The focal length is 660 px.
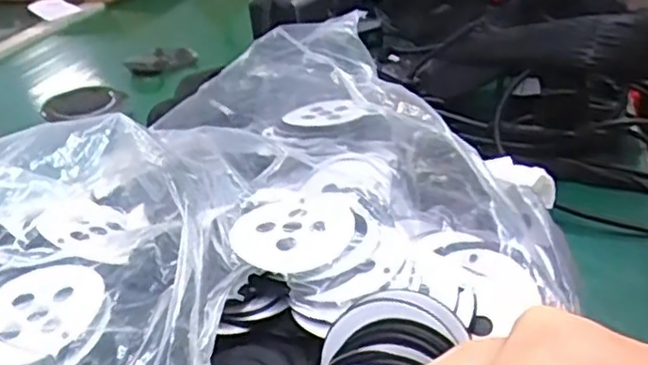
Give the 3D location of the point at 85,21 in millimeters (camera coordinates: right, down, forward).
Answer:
(-421, -285, 1160)

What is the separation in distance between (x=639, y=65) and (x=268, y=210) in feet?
1.100

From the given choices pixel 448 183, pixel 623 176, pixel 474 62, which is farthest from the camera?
pixel 474 62

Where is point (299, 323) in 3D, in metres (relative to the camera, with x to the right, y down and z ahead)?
(-0.011, 0.065, 0.303)

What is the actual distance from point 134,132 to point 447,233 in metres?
0.181

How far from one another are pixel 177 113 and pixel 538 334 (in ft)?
1.357

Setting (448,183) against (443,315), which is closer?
(443,315)

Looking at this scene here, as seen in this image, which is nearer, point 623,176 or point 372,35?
point 623,176

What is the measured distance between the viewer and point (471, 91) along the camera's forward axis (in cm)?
59.4

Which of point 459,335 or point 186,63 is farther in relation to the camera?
point 186,63

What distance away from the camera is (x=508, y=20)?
65.1 centimetres

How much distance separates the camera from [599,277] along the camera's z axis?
0.412m

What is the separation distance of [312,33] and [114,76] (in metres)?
0.831

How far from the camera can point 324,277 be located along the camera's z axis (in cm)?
30.5

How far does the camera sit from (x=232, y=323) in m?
0.311

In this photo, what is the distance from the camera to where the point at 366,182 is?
0.378 m

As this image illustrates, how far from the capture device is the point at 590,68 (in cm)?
50.6

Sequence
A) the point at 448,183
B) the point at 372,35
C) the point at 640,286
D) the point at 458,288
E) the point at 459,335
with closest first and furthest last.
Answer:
the point at 459,335, the point at 458,288, the point at 448,183, the point at 640,286, the point at 372,35

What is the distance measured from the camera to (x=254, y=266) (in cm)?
30.8

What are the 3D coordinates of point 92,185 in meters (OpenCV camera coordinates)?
(-0.124, 0.002, 0.353)

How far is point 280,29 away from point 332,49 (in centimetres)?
4.3

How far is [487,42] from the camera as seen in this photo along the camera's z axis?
563 millimetres

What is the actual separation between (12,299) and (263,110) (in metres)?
0.230
